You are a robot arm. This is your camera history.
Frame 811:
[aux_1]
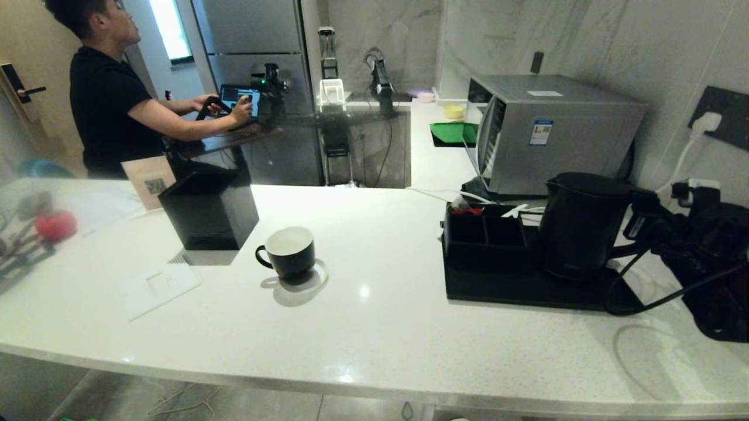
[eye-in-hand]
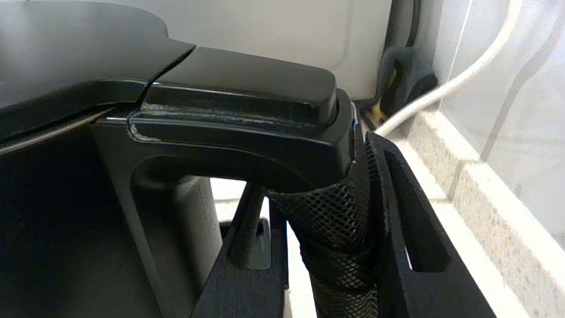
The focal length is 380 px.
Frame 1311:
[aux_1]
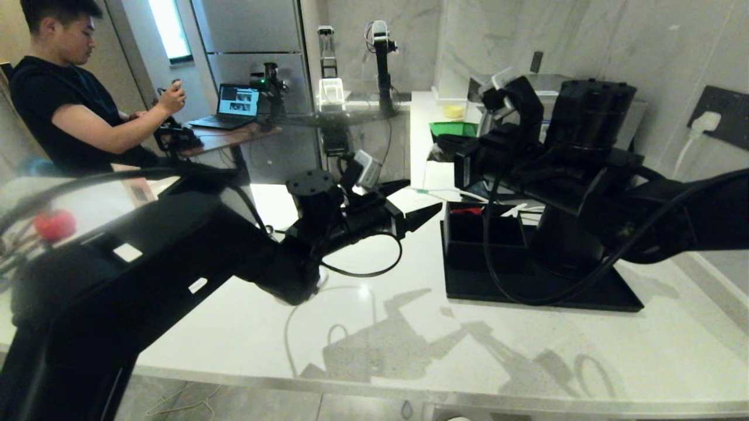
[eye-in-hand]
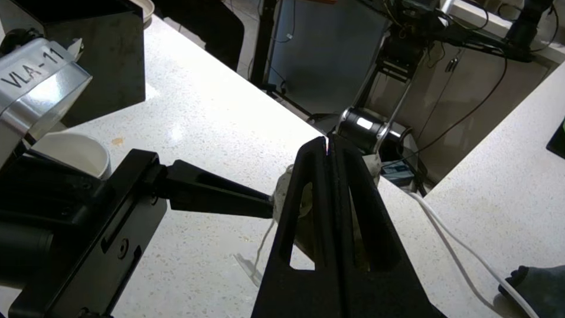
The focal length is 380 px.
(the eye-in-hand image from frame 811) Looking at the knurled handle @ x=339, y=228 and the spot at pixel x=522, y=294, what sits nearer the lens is the knurled handle @ x=339, y=228.
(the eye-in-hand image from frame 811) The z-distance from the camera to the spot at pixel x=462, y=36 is 0.321 m.
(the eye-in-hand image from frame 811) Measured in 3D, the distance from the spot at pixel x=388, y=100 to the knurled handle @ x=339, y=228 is 0.346 m.
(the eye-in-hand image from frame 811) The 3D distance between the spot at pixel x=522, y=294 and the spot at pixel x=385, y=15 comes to 0.278 m.
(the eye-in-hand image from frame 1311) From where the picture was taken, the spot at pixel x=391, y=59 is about 1.364 m away.
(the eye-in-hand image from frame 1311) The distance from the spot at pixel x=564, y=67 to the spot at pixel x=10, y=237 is 1.438 m.
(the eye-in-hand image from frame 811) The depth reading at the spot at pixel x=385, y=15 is 0.383 m.
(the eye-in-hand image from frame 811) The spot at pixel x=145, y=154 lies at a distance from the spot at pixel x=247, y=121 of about 0.023 m.
